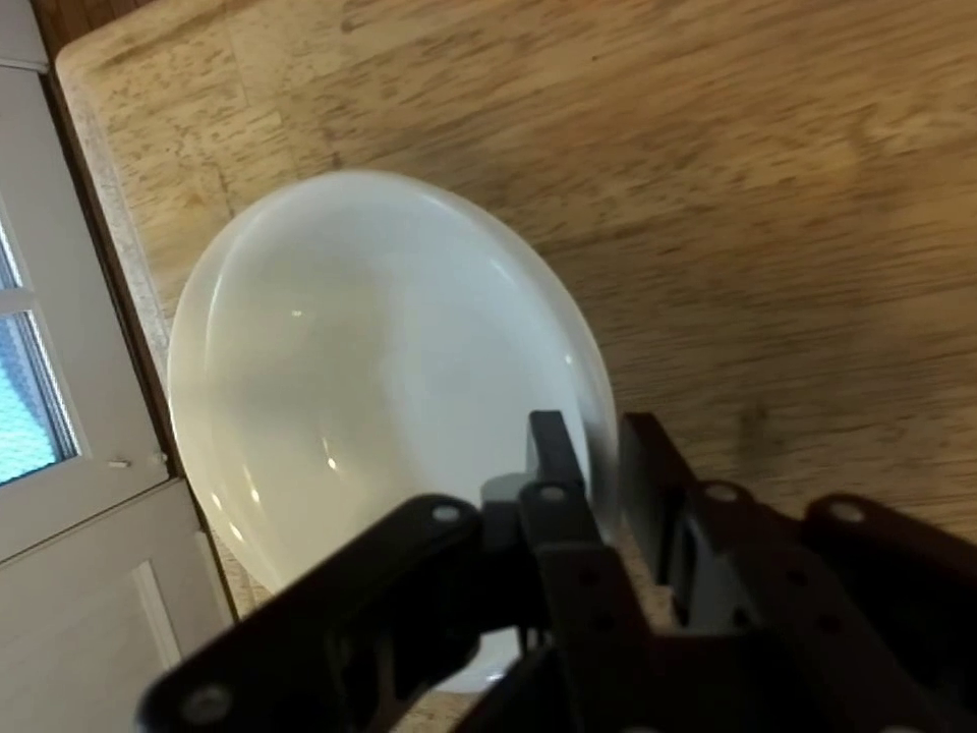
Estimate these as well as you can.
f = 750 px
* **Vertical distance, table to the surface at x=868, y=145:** 0 mm
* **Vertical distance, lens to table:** 207 mm
